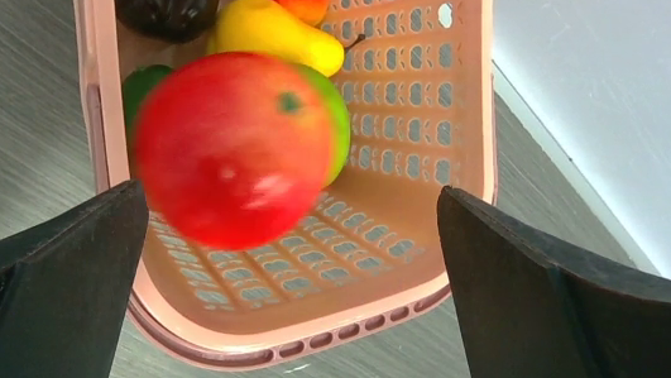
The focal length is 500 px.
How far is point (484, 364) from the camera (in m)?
0.112
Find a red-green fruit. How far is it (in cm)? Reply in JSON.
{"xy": [235, 148], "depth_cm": 19.5}
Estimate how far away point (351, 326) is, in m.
0.225
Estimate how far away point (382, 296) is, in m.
0.232
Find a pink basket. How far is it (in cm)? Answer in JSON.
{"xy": [87, 22], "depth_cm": 17.0}
